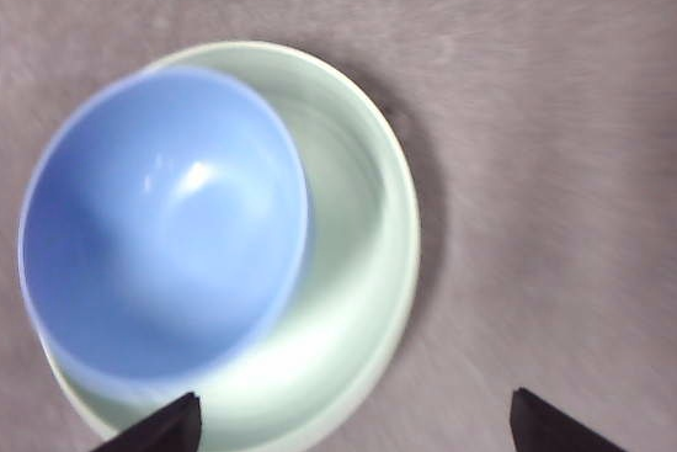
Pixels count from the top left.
Prompt: Would advancing the gripper 6 inches along its pointing direction leave the fingertips short of the point level with the bowl at 163,228? Yes or no?
Response: Yes.

Prompt: To get to the bowl at 163,228, must the plate at 358,228 move right or left in the picture?
Response: left

